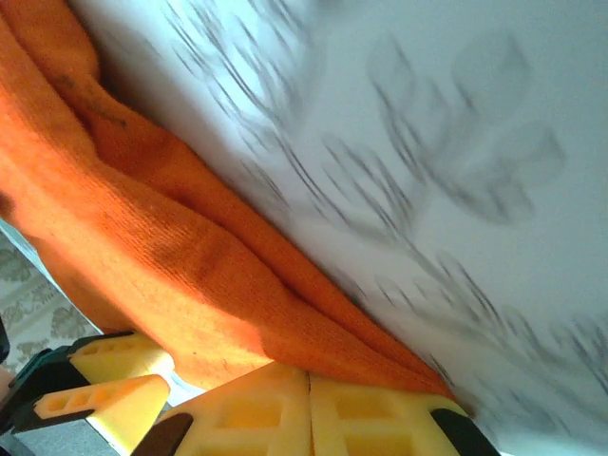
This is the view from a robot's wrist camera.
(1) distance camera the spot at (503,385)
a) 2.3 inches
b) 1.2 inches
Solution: a
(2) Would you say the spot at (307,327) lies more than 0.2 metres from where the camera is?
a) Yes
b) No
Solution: b
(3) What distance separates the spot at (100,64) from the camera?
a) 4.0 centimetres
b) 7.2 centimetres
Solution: b
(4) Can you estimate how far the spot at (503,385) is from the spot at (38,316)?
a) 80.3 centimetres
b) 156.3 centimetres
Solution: a
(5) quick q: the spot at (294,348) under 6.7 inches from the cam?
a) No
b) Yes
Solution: b
